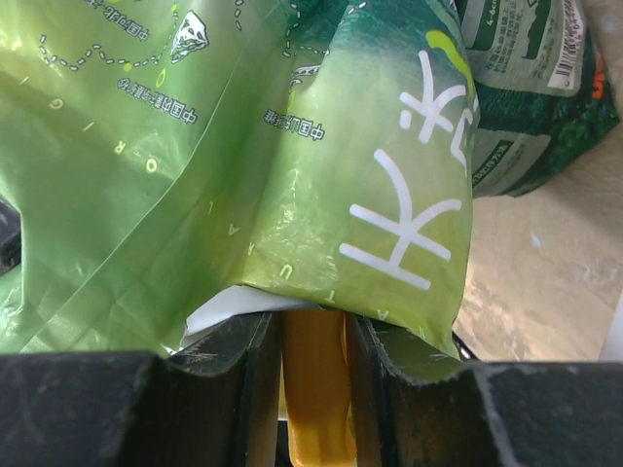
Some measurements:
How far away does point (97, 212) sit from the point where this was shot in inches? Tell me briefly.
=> 4 inches or so.
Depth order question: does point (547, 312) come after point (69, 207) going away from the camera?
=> yes
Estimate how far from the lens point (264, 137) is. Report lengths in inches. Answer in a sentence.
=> I'd say 5 inches.
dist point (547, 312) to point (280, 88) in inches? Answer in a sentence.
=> The distance is about 7 inches.
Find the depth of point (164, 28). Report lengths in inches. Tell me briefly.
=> Roughly 5 inches from the viewpoint.
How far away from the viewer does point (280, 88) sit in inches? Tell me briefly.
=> Somewhere near 5 inches.
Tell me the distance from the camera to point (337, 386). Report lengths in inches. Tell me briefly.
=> 4 inches.
